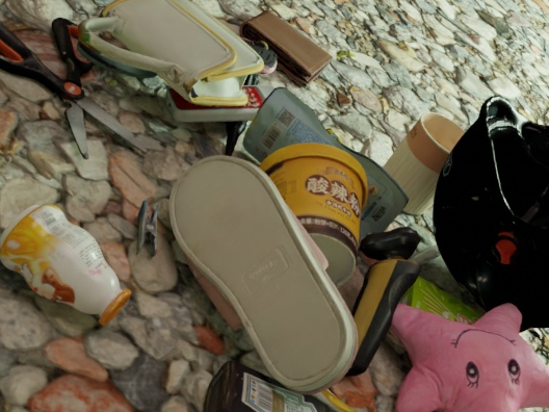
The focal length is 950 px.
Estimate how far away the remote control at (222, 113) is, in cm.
108.9
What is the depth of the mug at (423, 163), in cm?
120.1
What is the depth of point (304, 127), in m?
1.027
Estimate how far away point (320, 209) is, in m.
0.904
